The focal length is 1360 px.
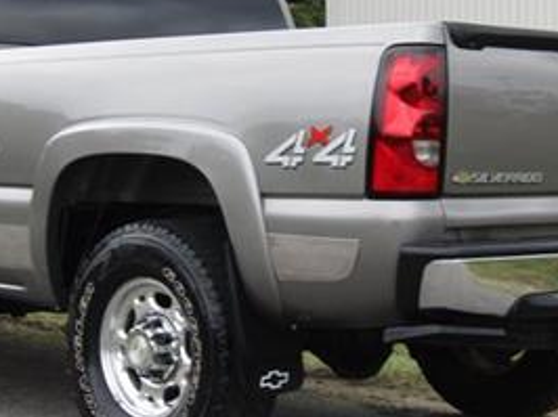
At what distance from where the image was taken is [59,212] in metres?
5.11

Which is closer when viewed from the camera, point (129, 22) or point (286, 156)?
point (286, 156)

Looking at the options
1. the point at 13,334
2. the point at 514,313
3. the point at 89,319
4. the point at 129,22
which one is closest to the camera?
the point at 514,313

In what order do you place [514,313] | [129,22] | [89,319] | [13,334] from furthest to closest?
[13,334] > [129,22] > [89,319] > [514,313]

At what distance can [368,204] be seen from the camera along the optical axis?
4129 mm

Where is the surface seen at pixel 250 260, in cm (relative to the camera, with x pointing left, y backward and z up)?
(9, -441, -17)

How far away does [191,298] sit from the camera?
4.56 meters

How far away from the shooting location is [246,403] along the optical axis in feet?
15.0

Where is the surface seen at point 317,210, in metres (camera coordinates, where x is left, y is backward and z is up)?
(-0.12, -4.23, -0.01)

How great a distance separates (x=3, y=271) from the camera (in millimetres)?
5327

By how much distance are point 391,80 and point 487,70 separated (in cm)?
33

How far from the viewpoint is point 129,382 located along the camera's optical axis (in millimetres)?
4922

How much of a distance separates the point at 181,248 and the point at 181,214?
12.6 inches

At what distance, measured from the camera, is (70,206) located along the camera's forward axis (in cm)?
514

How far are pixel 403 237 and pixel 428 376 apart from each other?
1.99 metres

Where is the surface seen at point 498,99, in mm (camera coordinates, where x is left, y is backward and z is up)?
(-671, -4226, 336)

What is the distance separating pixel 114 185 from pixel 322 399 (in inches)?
68.0

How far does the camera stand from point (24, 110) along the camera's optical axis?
5.13m

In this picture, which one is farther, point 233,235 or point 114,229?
point 114,229

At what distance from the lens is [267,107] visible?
4.36 m

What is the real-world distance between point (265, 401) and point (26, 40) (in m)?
2.01

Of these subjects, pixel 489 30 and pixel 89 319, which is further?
pixel 89 319

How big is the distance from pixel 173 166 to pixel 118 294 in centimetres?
51
